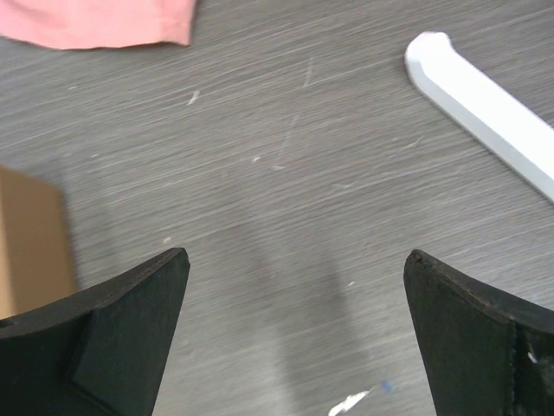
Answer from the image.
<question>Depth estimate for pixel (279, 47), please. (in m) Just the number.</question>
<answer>0.30</answer>
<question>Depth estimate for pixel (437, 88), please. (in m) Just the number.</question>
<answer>0.26</answer>
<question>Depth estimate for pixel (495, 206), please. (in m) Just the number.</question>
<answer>0.25</answer>
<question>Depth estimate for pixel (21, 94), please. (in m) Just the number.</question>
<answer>0.32</answer>
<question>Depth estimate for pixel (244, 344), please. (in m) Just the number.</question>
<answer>0.25</answer>
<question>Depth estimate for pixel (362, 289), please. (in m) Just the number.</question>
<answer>0.25</answer>
